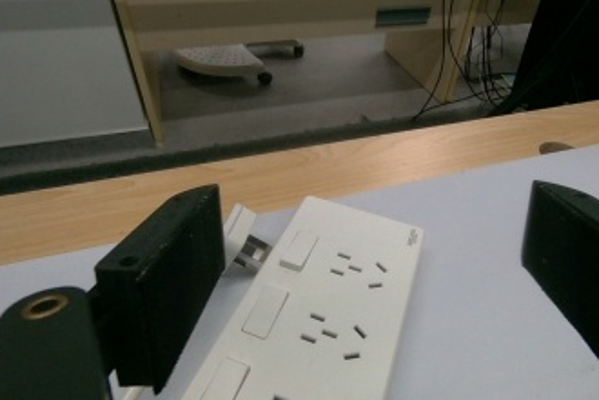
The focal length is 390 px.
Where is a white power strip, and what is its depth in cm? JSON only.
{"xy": [304, 348], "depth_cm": 19.5}
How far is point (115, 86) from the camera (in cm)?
122.4
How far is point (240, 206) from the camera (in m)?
0.253
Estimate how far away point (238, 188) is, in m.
0.350
